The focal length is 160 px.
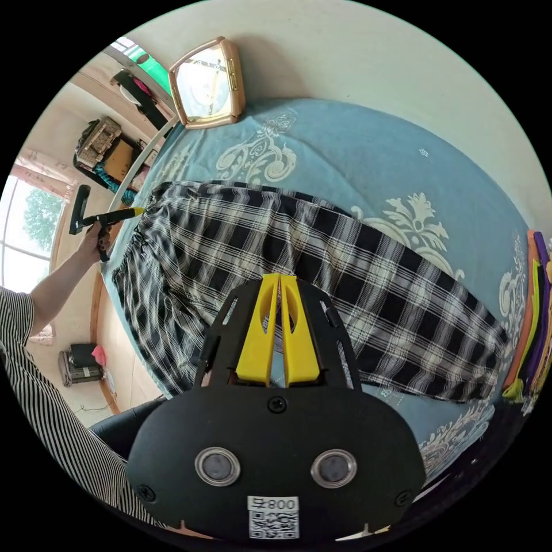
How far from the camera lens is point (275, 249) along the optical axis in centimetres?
25.0

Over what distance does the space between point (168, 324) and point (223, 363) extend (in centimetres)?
33.3

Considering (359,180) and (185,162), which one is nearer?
(359,180)

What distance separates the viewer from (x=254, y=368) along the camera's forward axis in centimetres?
6.1

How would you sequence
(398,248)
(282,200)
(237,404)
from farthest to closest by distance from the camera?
(282,200) → (398,248) → (237,404)

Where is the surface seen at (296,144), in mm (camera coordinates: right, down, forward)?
(40, -292, 269)

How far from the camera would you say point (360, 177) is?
0.225m

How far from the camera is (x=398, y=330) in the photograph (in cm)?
18.4

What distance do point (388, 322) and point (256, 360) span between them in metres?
0.208

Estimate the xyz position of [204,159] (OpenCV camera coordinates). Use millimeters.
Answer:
(-208, -345, 351)

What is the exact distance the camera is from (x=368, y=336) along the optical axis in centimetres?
19.5

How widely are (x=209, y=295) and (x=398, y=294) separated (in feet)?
1.016

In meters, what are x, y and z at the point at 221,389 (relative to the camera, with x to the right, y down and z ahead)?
(-0.020, 0.038, 0.048)

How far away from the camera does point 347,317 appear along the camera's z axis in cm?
20.7

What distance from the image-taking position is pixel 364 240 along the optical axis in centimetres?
21.2

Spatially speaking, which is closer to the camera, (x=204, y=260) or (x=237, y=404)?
(x=237, y=404)

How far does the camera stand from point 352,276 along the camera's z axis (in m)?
0.212

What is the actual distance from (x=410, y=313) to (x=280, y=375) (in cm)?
21.8

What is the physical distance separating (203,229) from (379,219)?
327mm

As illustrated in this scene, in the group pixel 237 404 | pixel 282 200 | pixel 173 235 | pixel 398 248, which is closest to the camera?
pixel 237 404

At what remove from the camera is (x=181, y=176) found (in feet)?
1.227

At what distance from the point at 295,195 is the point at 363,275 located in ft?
0.564
